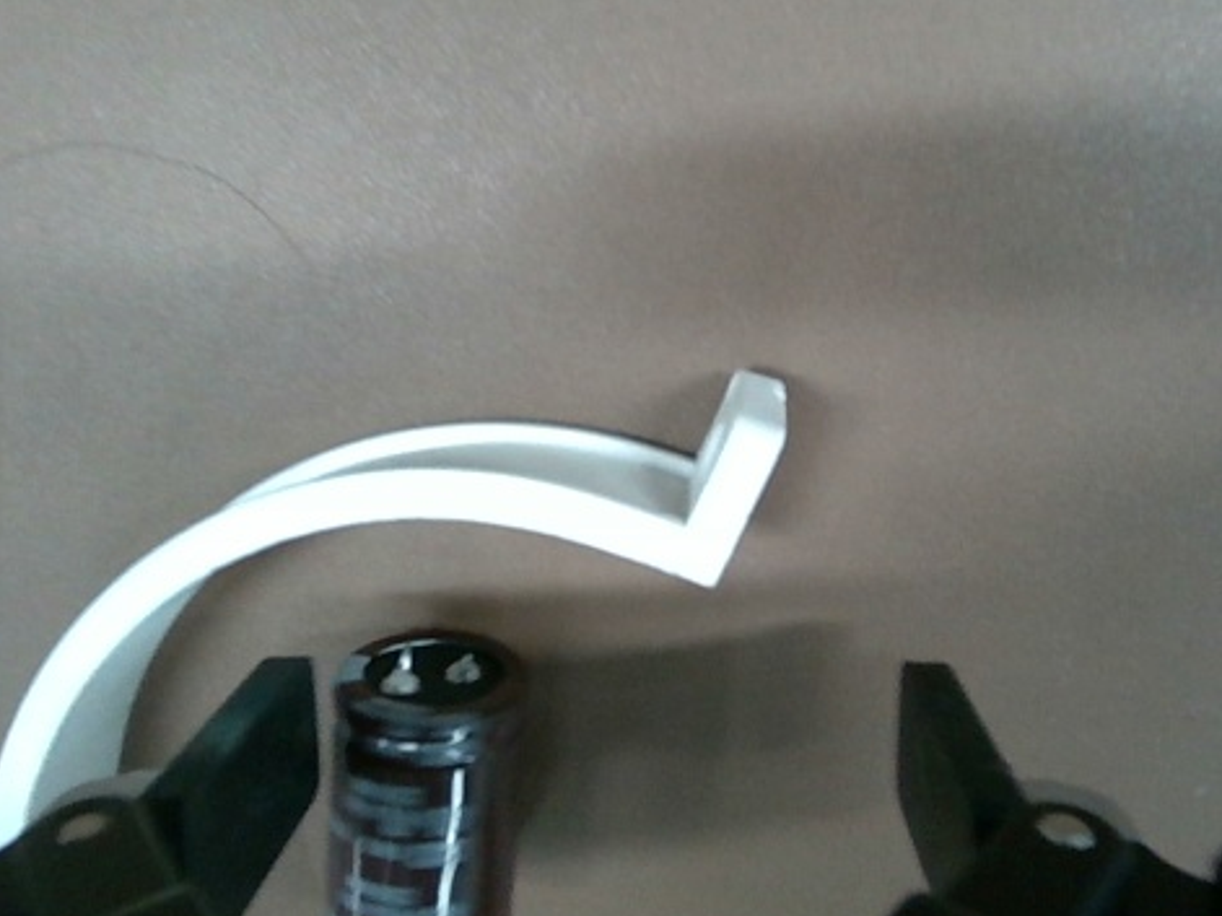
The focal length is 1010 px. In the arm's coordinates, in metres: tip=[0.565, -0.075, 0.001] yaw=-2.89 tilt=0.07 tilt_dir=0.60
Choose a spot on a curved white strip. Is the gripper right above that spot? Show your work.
Curved white strip: pixel (652, 507)
Going straight down, the gripper lands at: (611, 700)
Offset right in the picture ≈ 0.009 m
Offset up in the picture ≈ 0.041 m
Picture right, in the arm's axes = (cos(yaw), sin(yaw)) = (cos(-2.89), sin(-2.89)) = (-0.969, -0.249)
Picture up, in the arm's axes = (-sin(yaw), cos(yaw)) = (0.249, -0.969)
Move = offset right * picture right + offset up * picture up = 0.009 * (-0.969, -0.249) + 0.041 * (0.249, -0.969) = (0.001, -0.042) m
Target = tip + move = (0.565, -0.075) + (0.001, -0.042) = (0.566, -0.117) m
Distance to move = sqrt(0.001^2 + (-0.042)^2) = 0.042 m
Lined up (within 0.02 m)? 0.042 >= 0.02, so no
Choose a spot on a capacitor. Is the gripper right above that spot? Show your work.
Capacitor: pixel (421, 857)
Going straight down, the gripper lands at: (611, 700)
Offset right in the picture ≈ -0.023 m
Offset up in the picture ≈ -0.009 m
Picture right, in the arm's axes = (cos(yaw), sin(yaw)) = (cos(-2.89), sin(-2.89)) = (-0.969, -0.249)
Picture up, in the arm's axes = (-sin(yaw), cos(yaw)) = (0.249, -0.969)
Move = offset right * picture right + offset up * picture up = -0.023 * (-0.969, -0.249) + (-0.009) * (0.249, -0.969) = (0.020, 0.014) m
Target = tip + move = (0.565, -0.075) + (0.020, 0.014) = (0.585, -0.061) m
Distance to move = sqrt(0.020^2 + 0.014^2) = 0.024 m
Lined up (within 0.02 m)? 0.024 >= 0.02, so no
